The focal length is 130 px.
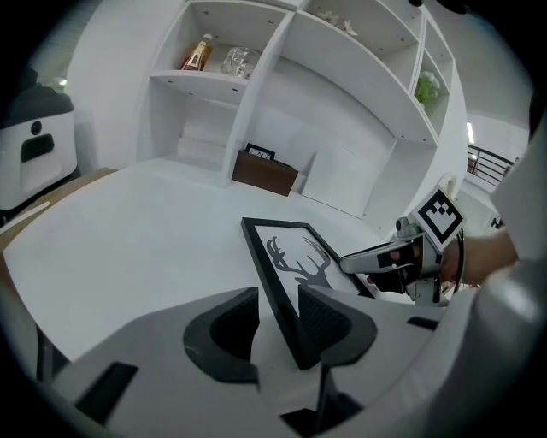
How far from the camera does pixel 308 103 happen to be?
0.395 meters

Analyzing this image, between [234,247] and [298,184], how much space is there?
1.517 ft

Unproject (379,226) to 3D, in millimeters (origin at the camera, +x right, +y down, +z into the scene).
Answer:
(517, 26, 538)

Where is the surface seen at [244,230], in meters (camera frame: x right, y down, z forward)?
(-0.049, 0.015, 0.195)

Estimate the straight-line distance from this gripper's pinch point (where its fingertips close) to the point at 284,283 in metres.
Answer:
0.030

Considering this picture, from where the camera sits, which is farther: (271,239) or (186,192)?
(186,192)

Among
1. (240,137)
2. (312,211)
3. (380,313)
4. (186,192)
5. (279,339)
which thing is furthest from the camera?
(312,211)

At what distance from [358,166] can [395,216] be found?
29.8 cm

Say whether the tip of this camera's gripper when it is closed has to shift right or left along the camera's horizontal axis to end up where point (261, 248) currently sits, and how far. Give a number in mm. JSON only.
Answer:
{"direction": "left", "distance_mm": 26}

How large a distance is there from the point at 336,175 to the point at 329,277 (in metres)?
0.516

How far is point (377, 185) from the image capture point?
0.583 metres

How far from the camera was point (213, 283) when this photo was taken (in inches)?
4.39

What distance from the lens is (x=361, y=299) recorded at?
0.214ft

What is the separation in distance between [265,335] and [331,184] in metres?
0.601

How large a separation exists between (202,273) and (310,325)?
0.362ft

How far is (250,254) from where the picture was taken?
16.3 cm

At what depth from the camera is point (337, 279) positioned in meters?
0.170

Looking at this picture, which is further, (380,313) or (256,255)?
(256,255)

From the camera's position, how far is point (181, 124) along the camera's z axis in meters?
0.359

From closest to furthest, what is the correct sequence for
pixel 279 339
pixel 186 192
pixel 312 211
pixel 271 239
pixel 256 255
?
pixel 279 339 → pixel 256 255 → pixel 271 239 → pixel 186 192 → pixel 312 211

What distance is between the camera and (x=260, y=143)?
461 mm

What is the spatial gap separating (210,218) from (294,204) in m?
0.277

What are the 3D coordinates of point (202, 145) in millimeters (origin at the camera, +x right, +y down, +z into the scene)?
(-288, -299, 423)

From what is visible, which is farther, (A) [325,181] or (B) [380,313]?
(A) [325,181]

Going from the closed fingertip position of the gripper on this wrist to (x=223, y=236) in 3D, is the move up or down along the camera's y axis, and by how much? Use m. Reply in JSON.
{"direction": "up", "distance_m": 0.032}

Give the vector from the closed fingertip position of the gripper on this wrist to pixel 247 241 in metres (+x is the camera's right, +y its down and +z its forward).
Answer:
(-0.048, -0.024, 0.068)

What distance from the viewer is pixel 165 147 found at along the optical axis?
32.7 centimetres
